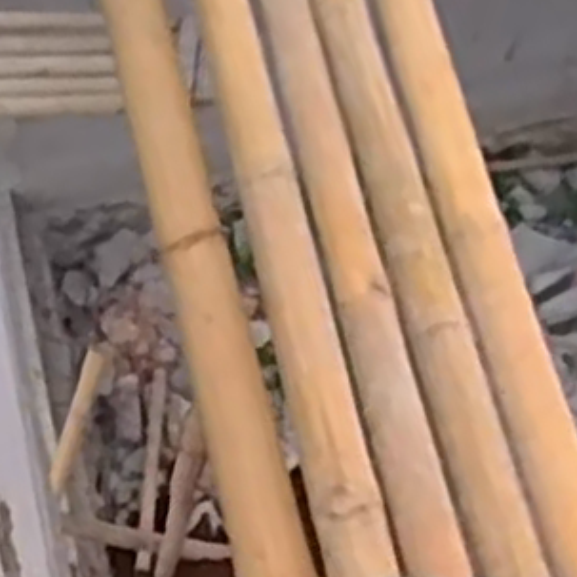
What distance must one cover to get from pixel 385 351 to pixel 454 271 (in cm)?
12.2

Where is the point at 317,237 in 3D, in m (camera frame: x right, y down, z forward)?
(0.031, -0.057, 1.386)

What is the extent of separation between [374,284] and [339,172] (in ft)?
0.45

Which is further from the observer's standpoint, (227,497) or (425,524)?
(227,497)

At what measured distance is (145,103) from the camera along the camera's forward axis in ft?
5.13

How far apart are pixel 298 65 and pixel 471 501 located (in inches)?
21.06

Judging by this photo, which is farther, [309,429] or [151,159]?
[151,159]

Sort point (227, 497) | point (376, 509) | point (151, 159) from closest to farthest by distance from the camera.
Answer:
point (376, 509)
point (227, 497)
point (151, 159)

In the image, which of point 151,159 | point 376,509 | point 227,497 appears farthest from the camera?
point 151,159

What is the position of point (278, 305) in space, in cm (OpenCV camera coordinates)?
(-1.1, 1.8, 135.4)

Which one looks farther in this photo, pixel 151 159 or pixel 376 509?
pixel 151 159

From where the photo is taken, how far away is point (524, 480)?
1.29 meters

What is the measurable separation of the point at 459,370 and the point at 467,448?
3.32 inches

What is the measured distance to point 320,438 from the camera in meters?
1.29

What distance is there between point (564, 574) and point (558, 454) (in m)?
0.12

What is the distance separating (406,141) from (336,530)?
44.3cm

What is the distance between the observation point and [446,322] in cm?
135.8

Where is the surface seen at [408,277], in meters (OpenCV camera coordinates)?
(0.129, -0.013, 1.375)

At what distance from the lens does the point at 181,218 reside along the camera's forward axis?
1506 mm

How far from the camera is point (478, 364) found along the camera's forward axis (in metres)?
1.34

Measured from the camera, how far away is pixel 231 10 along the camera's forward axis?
1527 mm

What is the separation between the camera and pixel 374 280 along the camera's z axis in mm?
1370

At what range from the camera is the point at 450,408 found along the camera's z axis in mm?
1331
